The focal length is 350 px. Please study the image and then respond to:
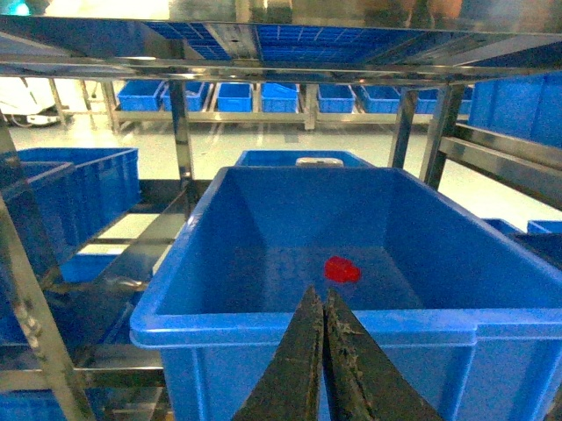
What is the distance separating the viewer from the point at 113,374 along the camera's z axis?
0.44 meters

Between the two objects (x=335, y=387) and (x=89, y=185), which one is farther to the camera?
(x=89, y=185)

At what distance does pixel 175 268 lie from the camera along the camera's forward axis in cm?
30.4

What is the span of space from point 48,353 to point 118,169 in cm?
64.9

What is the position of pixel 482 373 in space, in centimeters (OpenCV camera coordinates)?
(14.6, 11.6, 26.1)

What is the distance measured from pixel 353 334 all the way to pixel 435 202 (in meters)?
0.49

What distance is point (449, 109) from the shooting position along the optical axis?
38.02 inches

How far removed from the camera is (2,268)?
1.108 ft

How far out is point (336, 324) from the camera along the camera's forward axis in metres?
0.08

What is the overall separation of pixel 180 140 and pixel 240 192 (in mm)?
446

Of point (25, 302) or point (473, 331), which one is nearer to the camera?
point (473, 331)

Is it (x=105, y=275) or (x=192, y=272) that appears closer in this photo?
(x=192, y=272)

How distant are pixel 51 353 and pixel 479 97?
1.21 m

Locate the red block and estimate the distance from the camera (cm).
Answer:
[342, 270], 60.8 cm

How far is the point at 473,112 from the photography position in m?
1.09

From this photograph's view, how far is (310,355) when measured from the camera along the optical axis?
0.234 feet

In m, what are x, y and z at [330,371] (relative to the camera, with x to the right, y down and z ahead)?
(0.010, 0.035, 0.079)

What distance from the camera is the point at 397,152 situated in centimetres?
107.4
